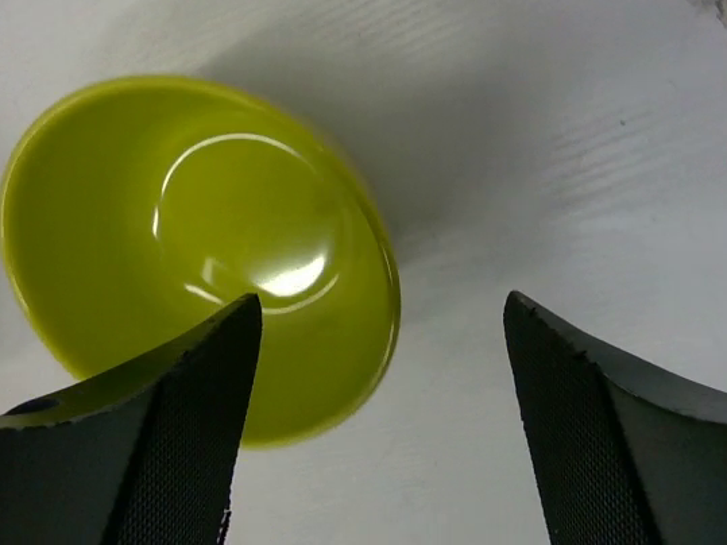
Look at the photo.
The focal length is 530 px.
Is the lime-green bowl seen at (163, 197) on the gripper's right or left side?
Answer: left
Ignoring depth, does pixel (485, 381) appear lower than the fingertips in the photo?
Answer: yes
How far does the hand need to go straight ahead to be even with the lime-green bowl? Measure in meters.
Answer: about 0.043 meters
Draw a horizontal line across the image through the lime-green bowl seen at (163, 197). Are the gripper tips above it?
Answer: no
